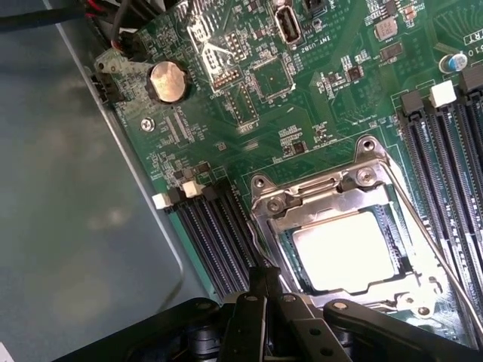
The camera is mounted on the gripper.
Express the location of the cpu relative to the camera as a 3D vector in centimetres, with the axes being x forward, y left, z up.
(15.1, -5.2, -3.5)

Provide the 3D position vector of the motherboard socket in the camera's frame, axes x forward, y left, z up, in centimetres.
(14.6, -3.9, -0.4)

